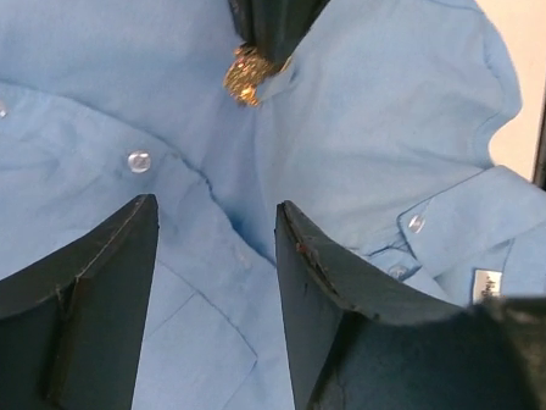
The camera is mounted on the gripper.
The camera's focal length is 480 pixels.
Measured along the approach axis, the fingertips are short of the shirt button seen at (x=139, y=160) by 8.6 cm.
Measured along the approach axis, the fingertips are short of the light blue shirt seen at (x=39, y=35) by 12.6 cm.
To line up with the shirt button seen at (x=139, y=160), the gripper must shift left.
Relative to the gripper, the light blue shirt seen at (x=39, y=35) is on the left.
